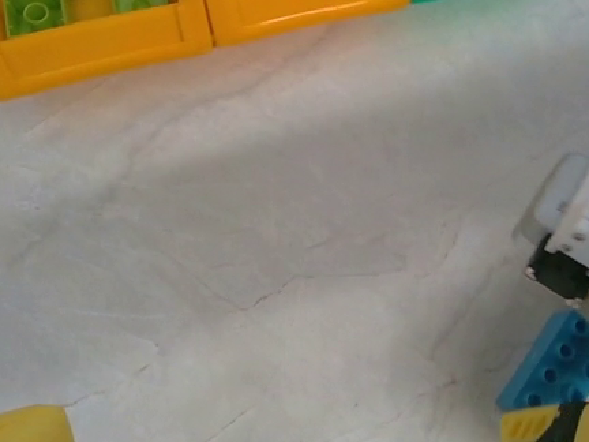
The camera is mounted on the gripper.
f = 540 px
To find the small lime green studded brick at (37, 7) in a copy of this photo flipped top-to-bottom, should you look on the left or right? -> left
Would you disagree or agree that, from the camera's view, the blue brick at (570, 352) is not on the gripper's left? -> agree
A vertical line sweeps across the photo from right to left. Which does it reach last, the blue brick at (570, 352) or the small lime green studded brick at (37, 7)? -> the small lime green studded brick
